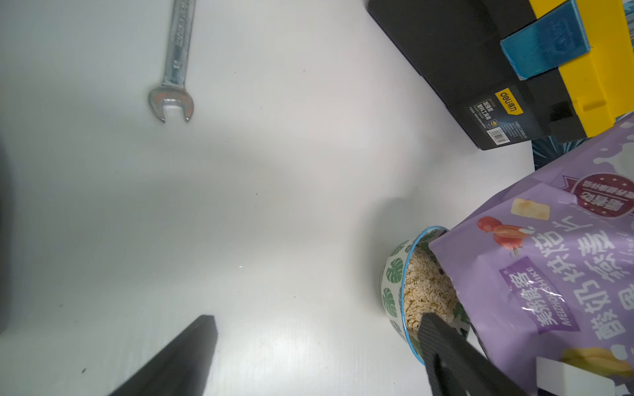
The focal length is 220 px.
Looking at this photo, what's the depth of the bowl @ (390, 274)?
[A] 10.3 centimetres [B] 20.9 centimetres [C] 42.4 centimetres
B
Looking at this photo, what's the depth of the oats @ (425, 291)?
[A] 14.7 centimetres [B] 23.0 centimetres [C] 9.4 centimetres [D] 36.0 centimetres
B
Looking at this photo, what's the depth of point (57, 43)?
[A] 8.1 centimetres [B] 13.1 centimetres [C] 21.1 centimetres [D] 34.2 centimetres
B
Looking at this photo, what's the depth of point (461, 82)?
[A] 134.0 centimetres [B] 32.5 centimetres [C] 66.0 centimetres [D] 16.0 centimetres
B
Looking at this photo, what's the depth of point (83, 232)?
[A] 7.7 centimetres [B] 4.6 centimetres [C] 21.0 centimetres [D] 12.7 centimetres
D
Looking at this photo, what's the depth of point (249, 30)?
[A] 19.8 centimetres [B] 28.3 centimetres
A
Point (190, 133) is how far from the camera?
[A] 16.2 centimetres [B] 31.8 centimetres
A
